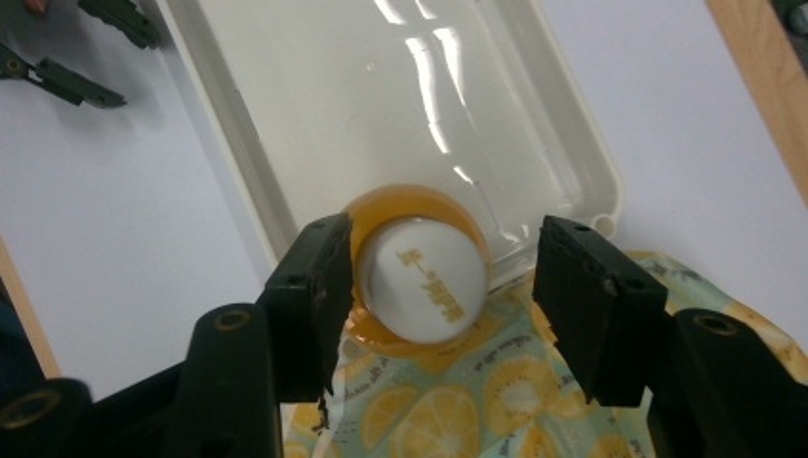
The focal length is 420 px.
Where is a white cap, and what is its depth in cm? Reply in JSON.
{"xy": [422, 279], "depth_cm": 13.5}
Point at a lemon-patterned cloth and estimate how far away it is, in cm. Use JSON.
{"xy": [481, 397], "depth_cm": 19.4}
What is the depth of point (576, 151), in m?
0.265
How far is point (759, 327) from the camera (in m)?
0.198
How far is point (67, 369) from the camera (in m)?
0.242
